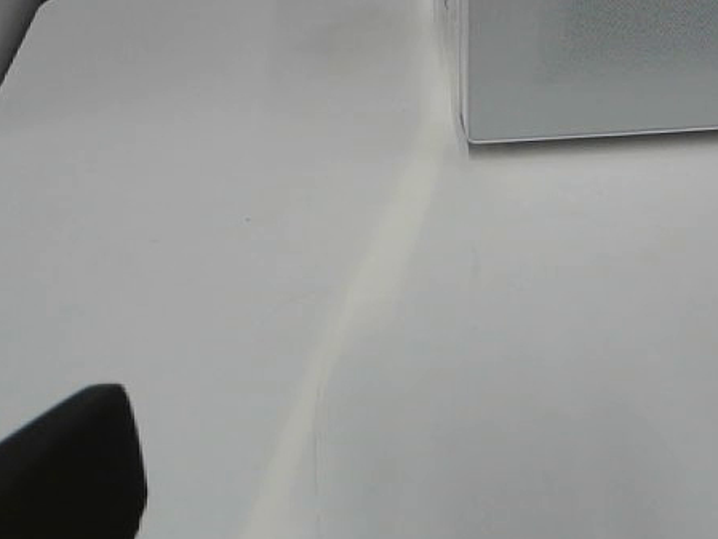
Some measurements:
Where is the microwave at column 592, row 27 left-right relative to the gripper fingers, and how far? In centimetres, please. right: 8.9 centimetres
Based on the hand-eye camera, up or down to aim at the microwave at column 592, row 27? up
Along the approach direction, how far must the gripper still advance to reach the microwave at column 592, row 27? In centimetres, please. ~39.0 centimetres
